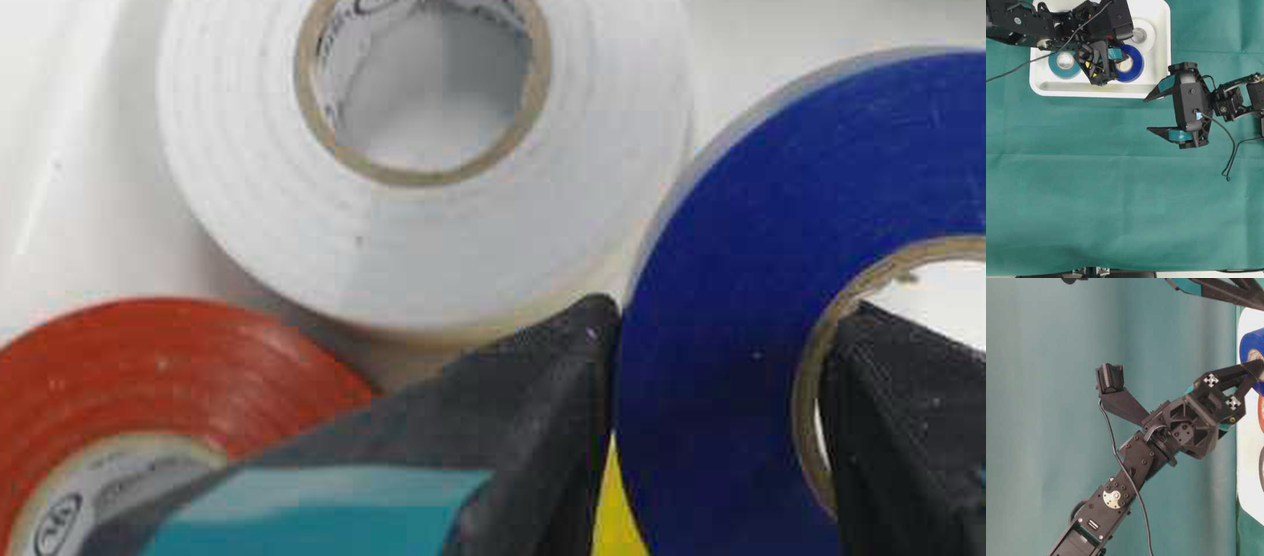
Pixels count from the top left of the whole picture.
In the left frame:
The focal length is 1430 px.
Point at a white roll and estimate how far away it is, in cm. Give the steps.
Position in the image: (245, 133)
Opposite edges: (156, 78), (690, 78)
Size in the image = 690 − 156 = 534 px
Actual size ≈ 7.6 cm
Depth = focal length × actual size / size in the image = 1430 × 7.6 / 534 = 20.4 cm
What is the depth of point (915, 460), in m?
0.104
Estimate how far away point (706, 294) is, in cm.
13.4
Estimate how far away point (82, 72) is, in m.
0.222
